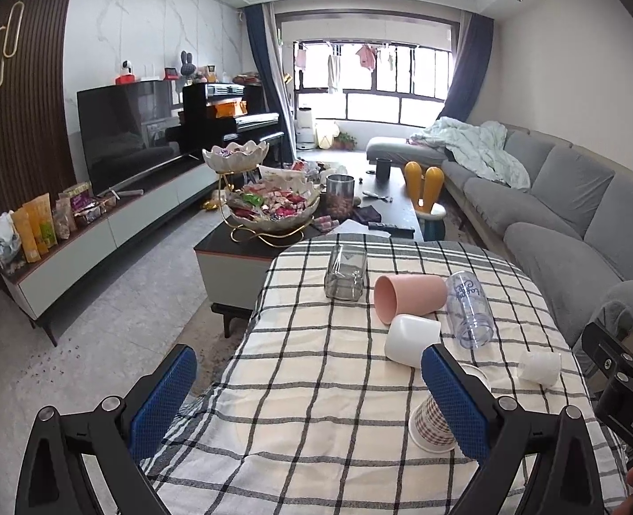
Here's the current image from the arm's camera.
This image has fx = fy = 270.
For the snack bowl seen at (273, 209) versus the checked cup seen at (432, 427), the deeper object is the snack bowl.
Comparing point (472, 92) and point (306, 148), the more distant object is point (306, 148).
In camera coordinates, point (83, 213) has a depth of 1.011 m.
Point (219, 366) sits 0.881 m from the camera.
